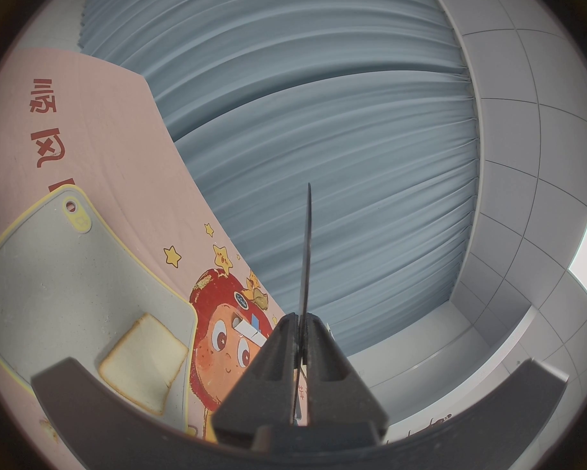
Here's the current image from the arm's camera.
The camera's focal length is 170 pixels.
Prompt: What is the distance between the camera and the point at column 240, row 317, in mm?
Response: 365 millimeters

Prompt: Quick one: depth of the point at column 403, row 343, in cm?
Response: 202.1 centimeters

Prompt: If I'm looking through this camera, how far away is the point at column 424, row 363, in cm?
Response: 166.0 centimeters

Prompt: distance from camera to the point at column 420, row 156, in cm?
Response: 90.3 centimeters

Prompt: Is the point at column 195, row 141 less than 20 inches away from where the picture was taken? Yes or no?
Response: No

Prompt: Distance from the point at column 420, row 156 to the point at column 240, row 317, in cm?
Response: 135.1 centimeters

